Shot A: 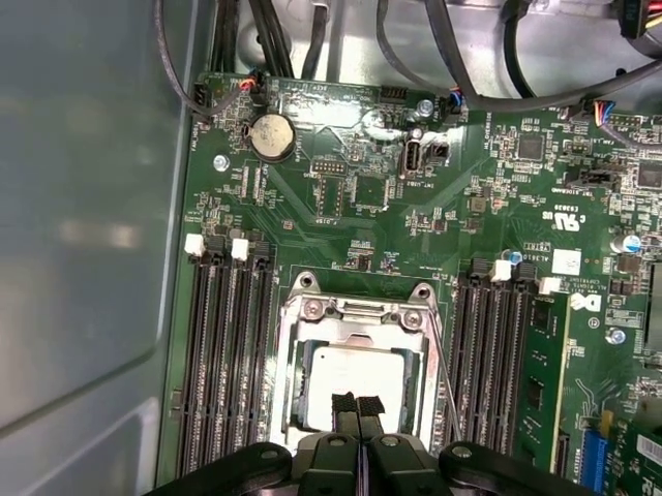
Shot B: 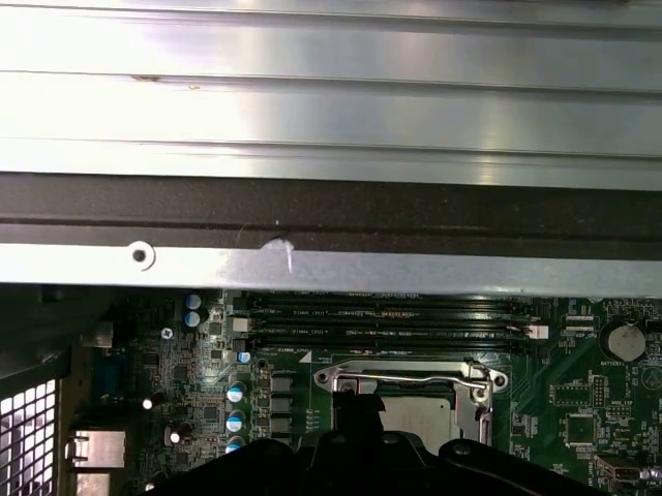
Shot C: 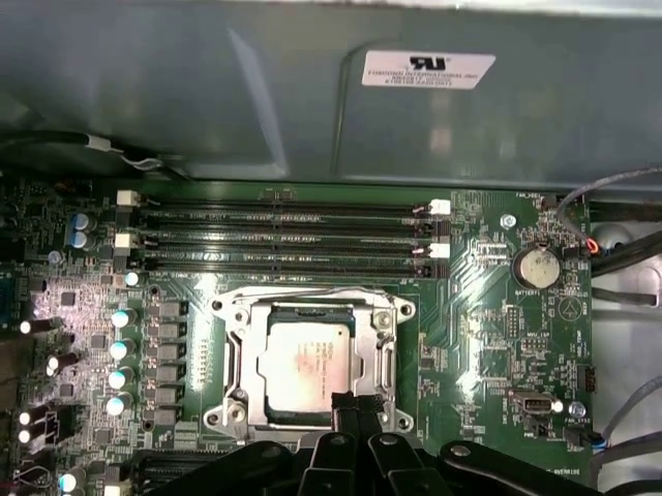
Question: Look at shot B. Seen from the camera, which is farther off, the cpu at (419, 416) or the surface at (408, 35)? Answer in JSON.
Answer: {"estimate": "surface at (408, 35)"}

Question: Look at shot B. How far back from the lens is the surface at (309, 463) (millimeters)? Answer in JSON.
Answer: {"estimate_mm": 102}

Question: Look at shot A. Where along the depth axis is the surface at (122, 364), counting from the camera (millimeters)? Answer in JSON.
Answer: {"estimate_mm": 158}

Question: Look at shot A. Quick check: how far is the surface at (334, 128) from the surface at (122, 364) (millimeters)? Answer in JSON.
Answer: {"estimate_mm": 137}

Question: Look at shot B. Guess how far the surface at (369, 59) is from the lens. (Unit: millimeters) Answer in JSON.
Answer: {"estimate_mm": 247}

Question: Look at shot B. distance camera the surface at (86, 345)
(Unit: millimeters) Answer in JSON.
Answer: {"estimate_mm": 189}

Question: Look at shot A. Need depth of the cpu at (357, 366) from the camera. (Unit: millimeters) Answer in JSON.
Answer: {"estimate_mm": 186}

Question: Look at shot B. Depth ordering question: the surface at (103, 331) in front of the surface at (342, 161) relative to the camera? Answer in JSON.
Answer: {"estimate": true}

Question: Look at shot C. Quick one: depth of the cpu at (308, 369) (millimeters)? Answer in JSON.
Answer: {"estimate_mm": 195}

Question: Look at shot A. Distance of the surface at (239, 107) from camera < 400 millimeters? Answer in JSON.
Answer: {"estimate": true}

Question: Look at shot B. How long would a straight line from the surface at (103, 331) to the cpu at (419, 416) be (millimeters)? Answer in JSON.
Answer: {"estimate_mm": 159}

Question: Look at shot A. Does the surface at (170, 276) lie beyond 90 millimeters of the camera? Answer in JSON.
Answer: {"estimate": true}

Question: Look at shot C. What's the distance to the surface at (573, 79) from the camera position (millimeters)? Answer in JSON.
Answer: {"estimate_mm": 102}

